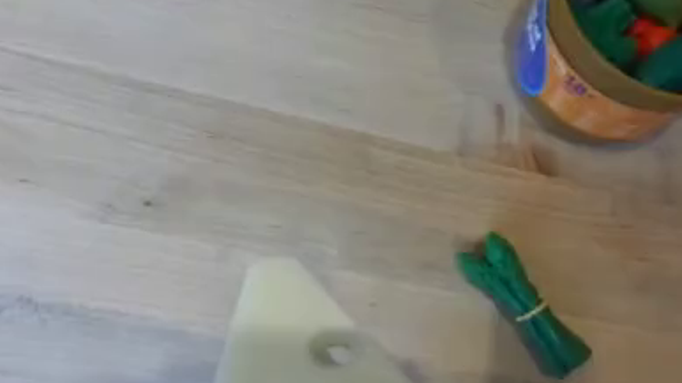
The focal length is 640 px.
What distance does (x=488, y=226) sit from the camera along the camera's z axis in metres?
0.427

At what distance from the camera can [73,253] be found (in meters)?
0.389

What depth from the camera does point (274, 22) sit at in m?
0.470

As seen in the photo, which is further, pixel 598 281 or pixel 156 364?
pixel 598 281

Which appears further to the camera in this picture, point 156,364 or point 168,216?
point 168,216

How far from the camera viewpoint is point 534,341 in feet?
1.248

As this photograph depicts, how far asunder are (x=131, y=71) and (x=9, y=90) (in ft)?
0.232

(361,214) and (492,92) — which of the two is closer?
(361,214)

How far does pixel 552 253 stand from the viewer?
1.394 ft

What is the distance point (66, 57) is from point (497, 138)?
0.291 m

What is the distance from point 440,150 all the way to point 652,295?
0.584 ft

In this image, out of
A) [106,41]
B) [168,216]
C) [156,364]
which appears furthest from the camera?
[106,41]

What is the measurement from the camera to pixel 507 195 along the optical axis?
0.438 metres

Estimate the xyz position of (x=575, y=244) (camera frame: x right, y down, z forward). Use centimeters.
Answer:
(16.2, 3.7, 42.9)

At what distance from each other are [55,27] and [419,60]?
244mm

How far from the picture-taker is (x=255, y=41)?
46.1 cm

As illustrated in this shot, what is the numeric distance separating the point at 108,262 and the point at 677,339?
36.7cm

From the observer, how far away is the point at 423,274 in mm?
409

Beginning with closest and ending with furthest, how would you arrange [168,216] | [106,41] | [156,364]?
[156,364] → [168,216] → [106,41]

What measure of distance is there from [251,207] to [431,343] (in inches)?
5.55

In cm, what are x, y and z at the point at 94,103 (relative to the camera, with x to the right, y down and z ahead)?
(-15.3, -5.5, 42.8)

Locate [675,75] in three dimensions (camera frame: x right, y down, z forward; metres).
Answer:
(0.213, -0.075, 0.391)

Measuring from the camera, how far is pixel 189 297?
1.271ft
